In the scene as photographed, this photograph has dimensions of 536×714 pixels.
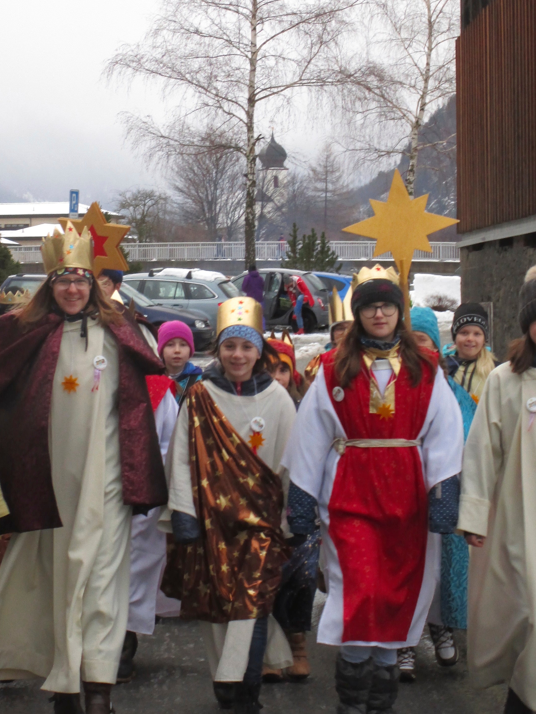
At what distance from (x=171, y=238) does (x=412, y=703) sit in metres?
67.1

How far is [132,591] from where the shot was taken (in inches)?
246

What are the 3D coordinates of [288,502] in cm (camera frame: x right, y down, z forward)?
(8, 59, 510)

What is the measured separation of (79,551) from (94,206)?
1957 millimetres

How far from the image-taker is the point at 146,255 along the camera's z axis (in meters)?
58.0

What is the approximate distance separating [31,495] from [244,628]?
1.04m

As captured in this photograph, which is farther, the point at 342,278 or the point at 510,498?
the point at 342,278

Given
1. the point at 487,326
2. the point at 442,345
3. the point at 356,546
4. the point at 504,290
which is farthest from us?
the point at 442,345

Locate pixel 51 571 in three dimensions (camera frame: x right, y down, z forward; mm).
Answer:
(-933, 923, 5301)

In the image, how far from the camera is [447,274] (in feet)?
151

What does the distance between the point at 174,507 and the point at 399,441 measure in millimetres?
996

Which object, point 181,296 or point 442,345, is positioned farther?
point 181,296

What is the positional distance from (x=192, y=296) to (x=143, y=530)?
1972cm

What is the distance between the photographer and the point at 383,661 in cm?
499

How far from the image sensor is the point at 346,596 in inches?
195

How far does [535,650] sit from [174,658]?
2.19 m

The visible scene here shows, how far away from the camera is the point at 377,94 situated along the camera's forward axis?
29967 millimetres

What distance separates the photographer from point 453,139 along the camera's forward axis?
39.2 m

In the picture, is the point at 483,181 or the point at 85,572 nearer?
the point at 85,572

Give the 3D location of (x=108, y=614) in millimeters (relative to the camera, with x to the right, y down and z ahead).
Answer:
(-657, 1055, 5074)

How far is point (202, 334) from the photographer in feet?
76.5

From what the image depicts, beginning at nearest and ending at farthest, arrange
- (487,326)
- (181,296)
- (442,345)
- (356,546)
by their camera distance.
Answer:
(356,546), (487,326), (442,345), (181,296)

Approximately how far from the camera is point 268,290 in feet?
87.1
